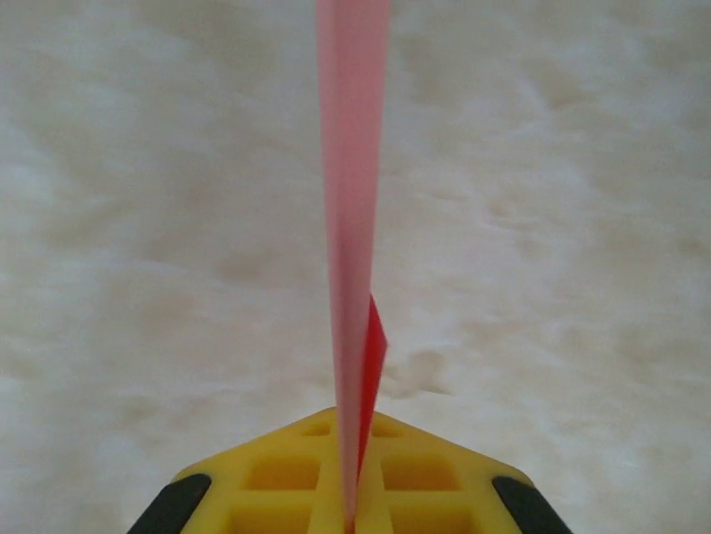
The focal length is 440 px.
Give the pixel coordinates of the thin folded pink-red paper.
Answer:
[353,221]

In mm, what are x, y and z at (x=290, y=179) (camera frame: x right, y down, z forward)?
(-31, -49, 236)

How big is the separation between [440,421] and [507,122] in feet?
0.599

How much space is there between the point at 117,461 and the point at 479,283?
21.7cm

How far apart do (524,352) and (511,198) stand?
0.094m

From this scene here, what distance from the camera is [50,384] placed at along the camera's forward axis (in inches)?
8.25

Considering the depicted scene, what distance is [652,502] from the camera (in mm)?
286

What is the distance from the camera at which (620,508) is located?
28.1 cm

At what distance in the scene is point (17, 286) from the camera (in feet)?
0.679

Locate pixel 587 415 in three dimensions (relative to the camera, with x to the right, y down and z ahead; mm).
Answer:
(152, 92, 276)

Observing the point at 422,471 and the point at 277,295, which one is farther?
the point at 277,295

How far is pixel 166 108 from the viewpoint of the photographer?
22.2 centimetres

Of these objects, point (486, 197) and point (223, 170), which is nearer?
point (223, 170)

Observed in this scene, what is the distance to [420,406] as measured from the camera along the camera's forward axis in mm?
251

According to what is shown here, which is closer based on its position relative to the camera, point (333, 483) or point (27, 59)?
point (333, 483)

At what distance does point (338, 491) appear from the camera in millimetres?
62

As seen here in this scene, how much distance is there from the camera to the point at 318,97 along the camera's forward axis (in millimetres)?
240

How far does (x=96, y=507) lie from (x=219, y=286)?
0.124m
